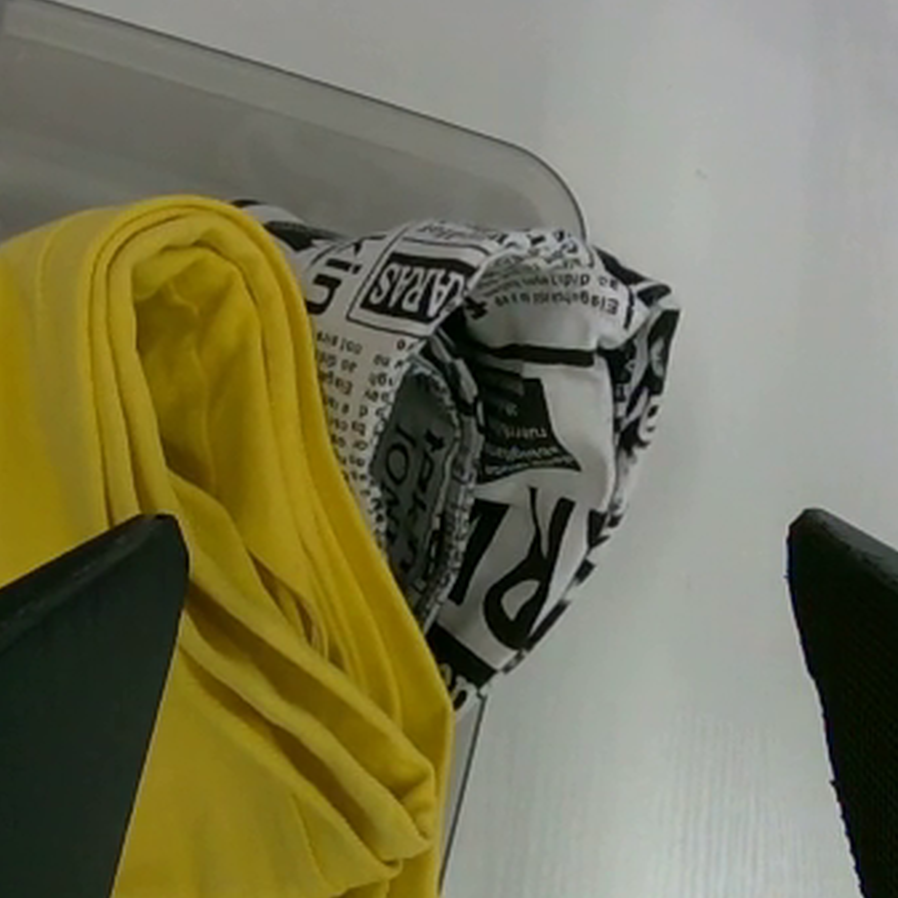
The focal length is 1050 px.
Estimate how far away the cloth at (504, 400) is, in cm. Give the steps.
Physical span ≈ 10.0 cm
Opposite edges: (343, 460), (673, 339)
Span in pixels = √((673 − 343)² + (460 − 339)²) = 351 px
Depth = focal length × physical span / span in pixels = 1050 × 10.0 / 351 = 29.9 cm
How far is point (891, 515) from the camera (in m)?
0.487
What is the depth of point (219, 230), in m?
0.283
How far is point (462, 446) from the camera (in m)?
0.349
